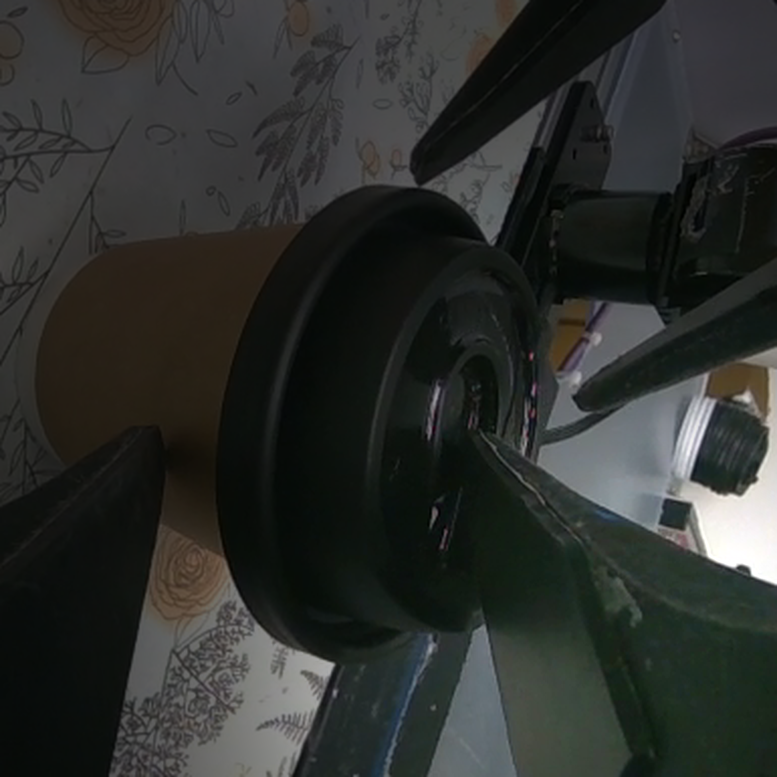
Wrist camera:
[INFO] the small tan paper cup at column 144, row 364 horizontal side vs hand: left
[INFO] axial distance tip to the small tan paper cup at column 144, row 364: 18 millimetres
